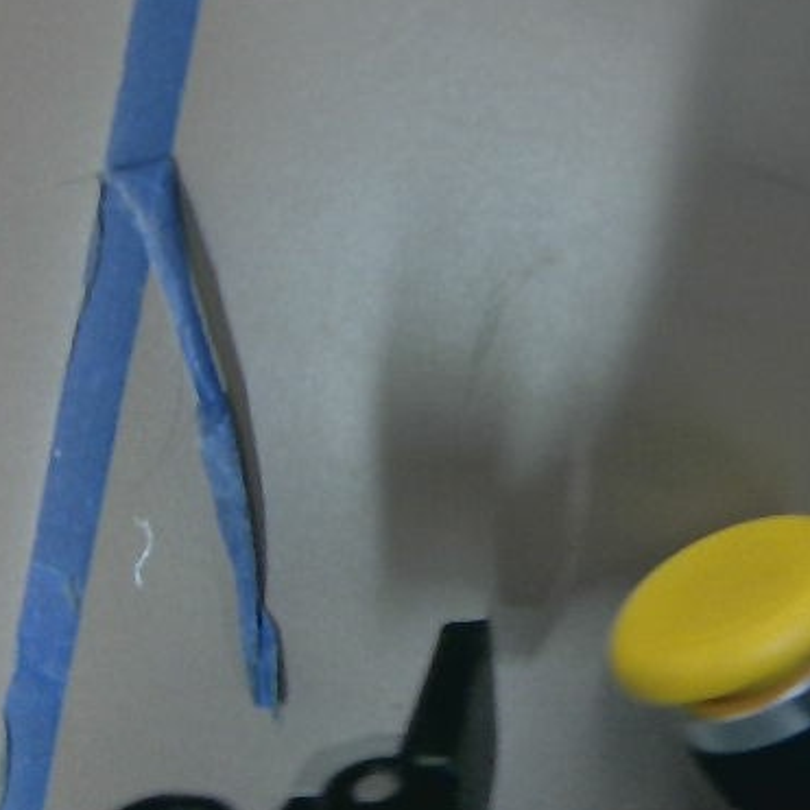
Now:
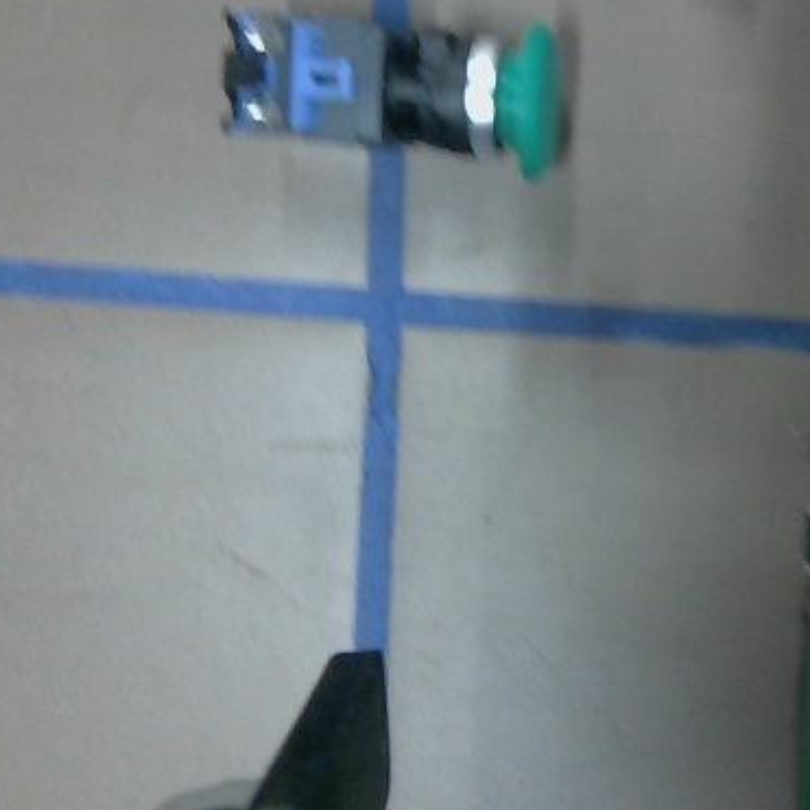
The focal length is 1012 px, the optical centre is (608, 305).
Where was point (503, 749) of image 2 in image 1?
out of view
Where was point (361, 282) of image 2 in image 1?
out of view
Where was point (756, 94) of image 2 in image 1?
out of view
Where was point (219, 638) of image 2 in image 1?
out of view
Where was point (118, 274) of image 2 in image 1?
out of view
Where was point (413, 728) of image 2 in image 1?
out of view
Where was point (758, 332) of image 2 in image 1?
out of view
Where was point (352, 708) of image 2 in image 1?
on the gripper
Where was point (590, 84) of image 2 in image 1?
out of view
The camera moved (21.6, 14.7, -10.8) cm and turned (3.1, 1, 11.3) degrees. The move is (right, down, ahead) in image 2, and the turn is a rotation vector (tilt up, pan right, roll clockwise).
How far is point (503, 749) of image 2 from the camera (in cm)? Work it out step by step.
Same point in image 1: out of view, so can't triangulate
Depth: about 29.7 cm
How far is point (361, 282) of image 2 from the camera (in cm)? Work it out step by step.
Same point in image 1: out of view, so can't triangulate
Depth: about 28.3 cm
